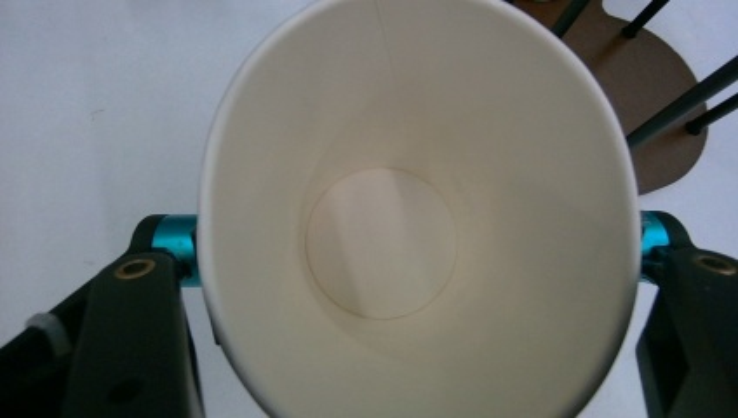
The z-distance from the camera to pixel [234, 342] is 6.1 cm.
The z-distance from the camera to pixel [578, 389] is 6.4 cm.
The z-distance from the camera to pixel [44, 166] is 17.7 cm.
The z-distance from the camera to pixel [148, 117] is 18.8 cm.
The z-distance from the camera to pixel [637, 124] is 19.7 cm.
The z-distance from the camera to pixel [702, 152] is 19.6 cm.
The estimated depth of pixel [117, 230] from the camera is 17.2 cm.
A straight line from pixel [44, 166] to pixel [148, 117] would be 5.1 cm long.
